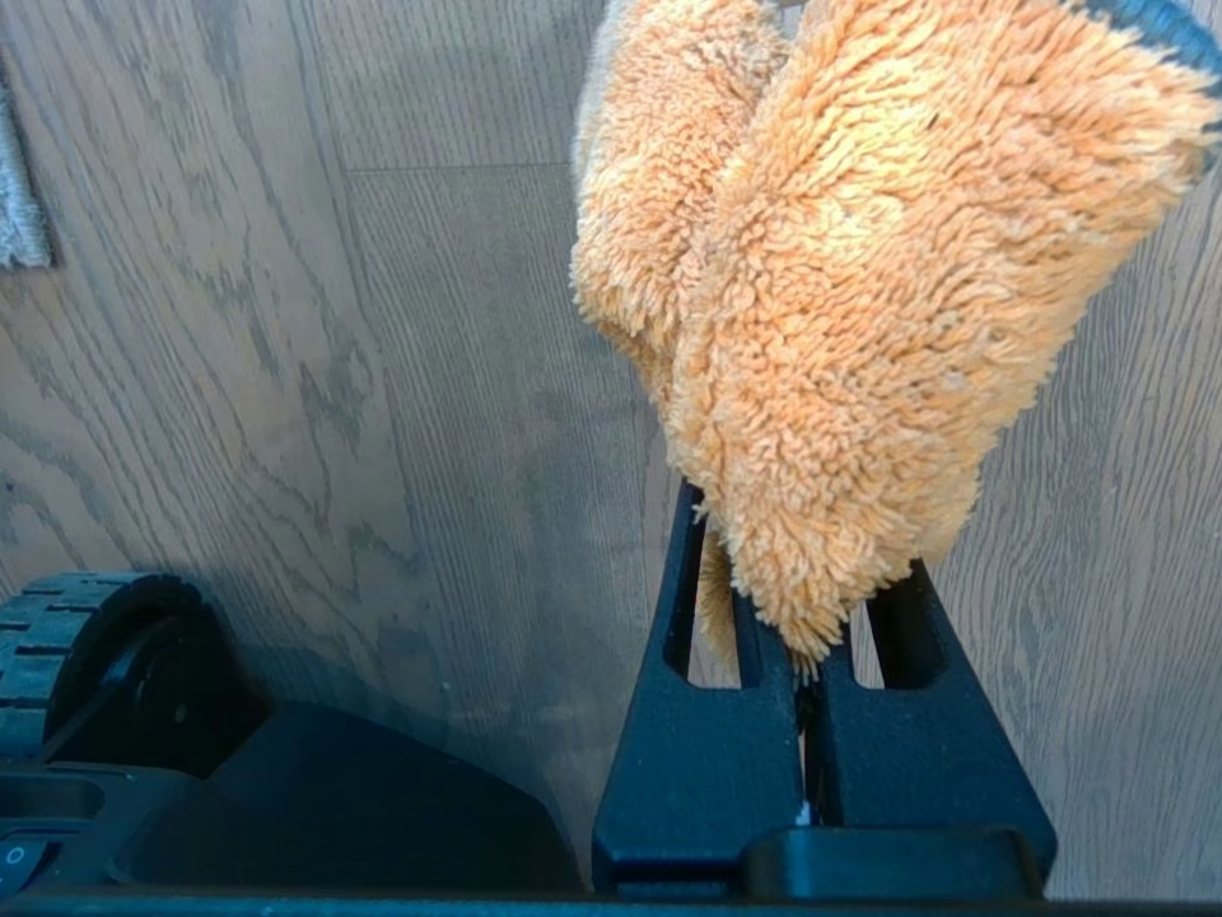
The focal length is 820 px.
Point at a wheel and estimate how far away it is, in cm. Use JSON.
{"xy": [49, 645], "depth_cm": 38.3}
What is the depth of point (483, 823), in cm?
49.6
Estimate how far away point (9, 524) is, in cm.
47.1
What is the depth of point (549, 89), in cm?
37.1
